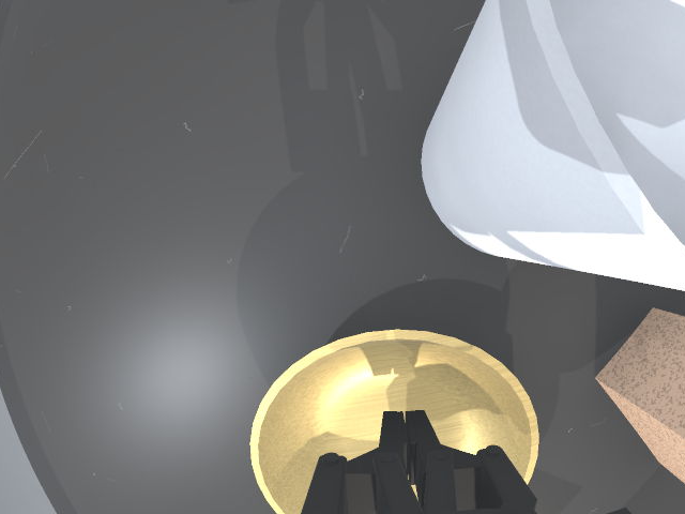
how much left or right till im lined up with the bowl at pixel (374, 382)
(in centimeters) 1.1 centimetres left
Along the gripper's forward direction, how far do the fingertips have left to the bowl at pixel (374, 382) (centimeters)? 1.3 centimetres
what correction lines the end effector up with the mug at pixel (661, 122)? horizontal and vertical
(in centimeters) 7.4 centimetres right, 10.5 centimetres up
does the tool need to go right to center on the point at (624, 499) Yes
